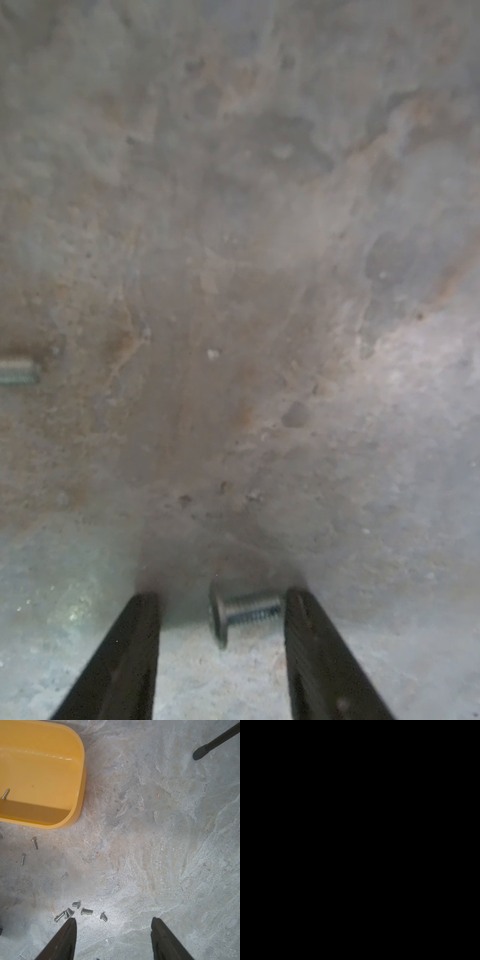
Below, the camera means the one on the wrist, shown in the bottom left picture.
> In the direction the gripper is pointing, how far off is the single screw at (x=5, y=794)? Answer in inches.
~9.6 inches.
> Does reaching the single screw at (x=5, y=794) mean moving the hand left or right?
Left.
